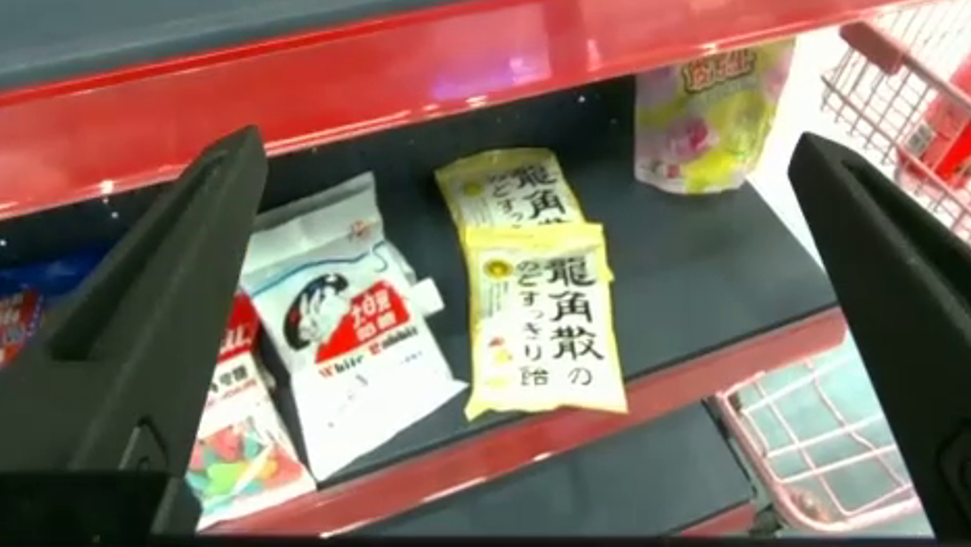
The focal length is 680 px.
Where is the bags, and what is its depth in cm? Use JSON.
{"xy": [533, 317], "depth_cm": 60.5}
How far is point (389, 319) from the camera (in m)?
0.583
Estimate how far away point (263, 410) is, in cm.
54.3
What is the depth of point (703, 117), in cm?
68.9
